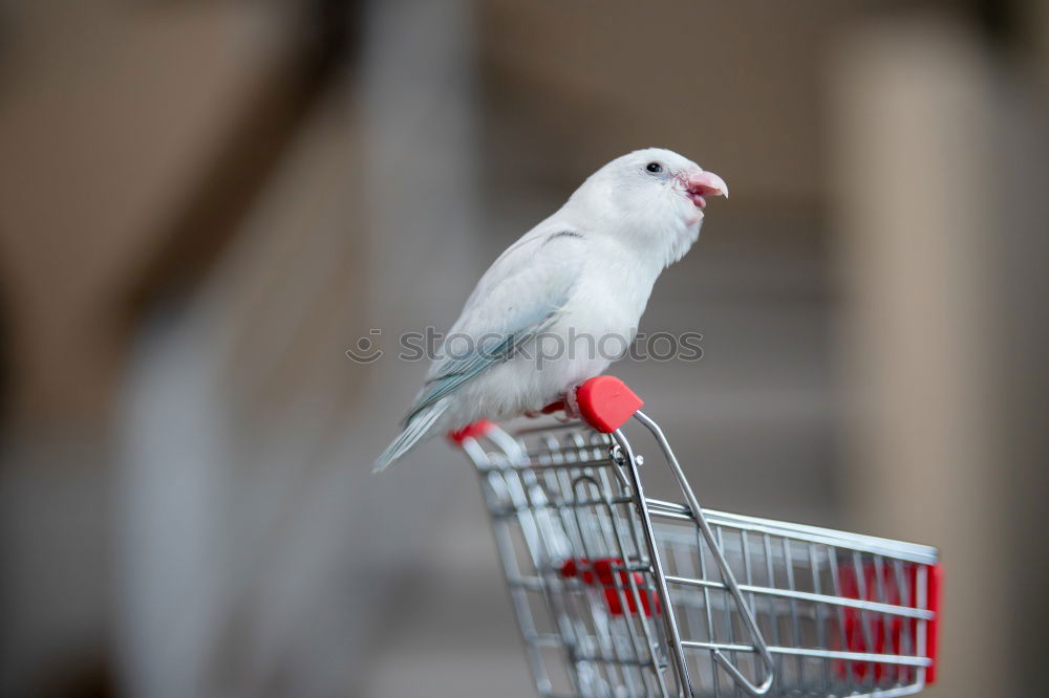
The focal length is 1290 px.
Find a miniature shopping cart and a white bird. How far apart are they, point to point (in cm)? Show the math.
Miniature shopping cart: at (687, 577), depth: about 34.3 cm
White bird: at (561, 296), depth: about 33.7 cm
Gap in the image plane: about 8.2 cm
Depth gap = 34.3 - 33.7 = 0.6 cm
Distance = sqrt(gap in the image plane^2 + depth gap^2) = sqrt(8.2^2 + 0.6^2) = 8.2 cm
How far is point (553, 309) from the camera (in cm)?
33.6
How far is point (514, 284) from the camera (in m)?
0.341
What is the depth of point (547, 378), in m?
0.337
